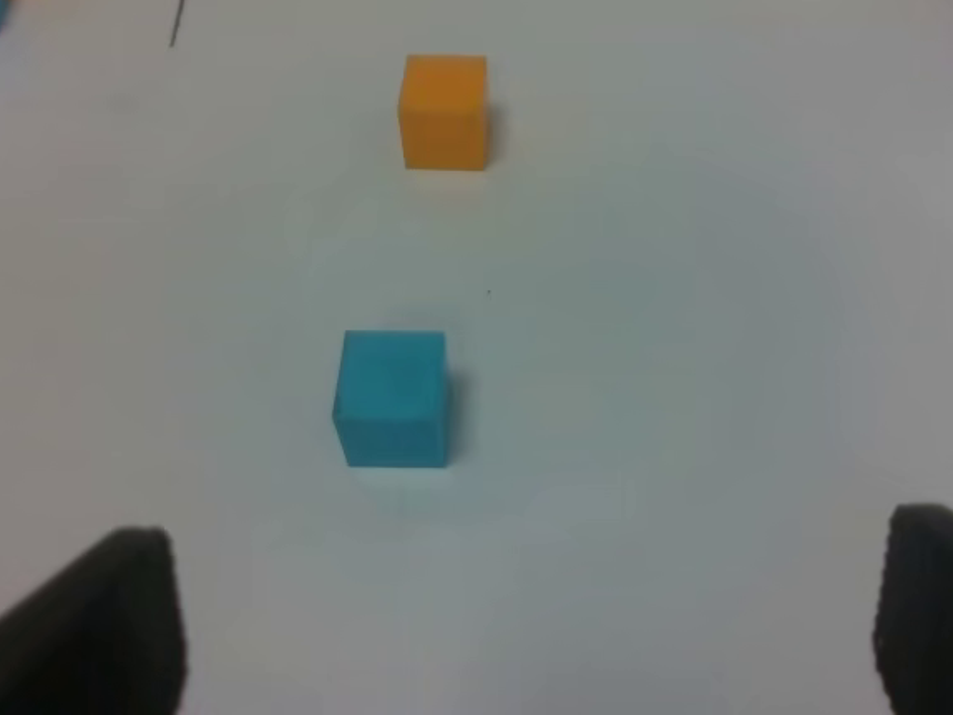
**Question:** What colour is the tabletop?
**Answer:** The tabletop is a pale grey.

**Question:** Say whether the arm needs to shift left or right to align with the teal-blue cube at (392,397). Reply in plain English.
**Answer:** Left for the teal-blue cube at (392,397).

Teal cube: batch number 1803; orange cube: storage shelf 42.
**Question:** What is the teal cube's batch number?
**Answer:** 1803

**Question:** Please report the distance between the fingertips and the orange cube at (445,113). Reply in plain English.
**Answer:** It measures 0.377 m.

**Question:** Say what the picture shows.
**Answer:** The picture shows two coloured cubes on a pale surface, with dark gripper fingers at the lower corners.

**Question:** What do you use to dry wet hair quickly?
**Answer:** A hairdryer

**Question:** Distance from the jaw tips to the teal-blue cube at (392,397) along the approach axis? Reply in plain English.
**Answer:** It's 0.236 m.

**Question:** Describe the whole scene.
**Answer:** An orange cube and a teal-blue cube sit apart on a plain, pale grey surface. Blurry dark gripper fingers show at the lower left and lower right. A thin dark line and a bit of something blue are partly visible near the top left.

